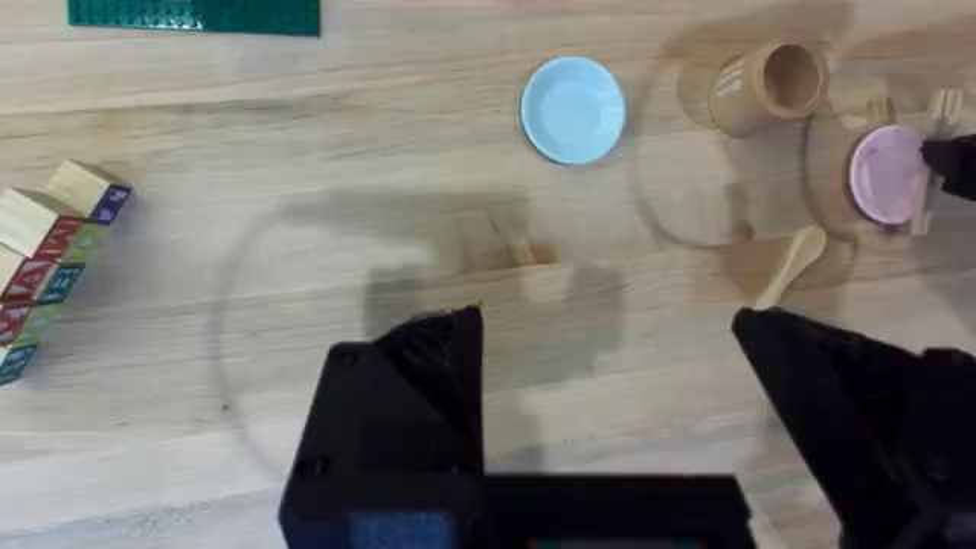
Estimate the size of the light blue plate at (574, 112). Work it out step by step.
Actual size ≈ 7.8 cm
Edges: (573, 57), (573, 163)
Apparent size = 163 − 57 = 106 px
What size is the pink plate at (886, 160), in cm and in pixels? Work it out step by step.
Actual size ≈ 7.9 cm
Edges: (887, 125), (887, 223)
Apparent size = 223 − 125 = 98 px
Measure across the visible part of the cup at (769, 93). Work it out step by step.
Actual size ≈ 5.2 cm
Edges: (755, 50), (778, 121)
Apparent size = √((778 − 755)² + (121 − 50)²) = 75 px
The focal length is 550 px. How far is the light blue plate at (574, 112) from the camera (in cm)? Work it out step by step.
Depth = focal length × actual size ÷ apparent size = 550 × 7.8 ÷ 106 = 40.5 cm
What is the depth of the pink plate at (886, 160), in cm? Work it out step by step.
Depth = focal length × actual size ÷ apparent size = 550 × 7.9 ÷ 98 = 44.3 cm
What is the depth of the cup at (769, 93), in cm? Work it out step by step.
Depth = focal length × actual size ÷ apparent size = 550 × 5.2 ÷ 75 = 38.1 cm
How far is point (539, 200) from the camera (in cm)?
42.2
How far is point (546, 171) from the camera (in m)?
0.422
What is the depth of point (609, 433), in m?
0.436
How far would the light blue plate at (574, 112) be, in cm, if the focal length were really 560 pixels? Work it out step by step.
Depth = focal length × actual size ÷ apparent size = 560 × 7.8 ÷ 106 = 41.2 cm
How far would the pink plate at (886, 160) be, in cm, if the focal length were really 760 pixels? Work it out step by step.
Depth = focal length × actual size ÷ apparent size = 760 × 7.9 ÷ 98 = 61.3 cm
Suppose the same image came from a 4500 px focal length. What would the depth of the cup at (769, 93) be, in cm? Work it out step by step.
Depth = focal length × actual size ÷ apparent size = 4500 × 5.2 ÷ 75 = 312.0 cm
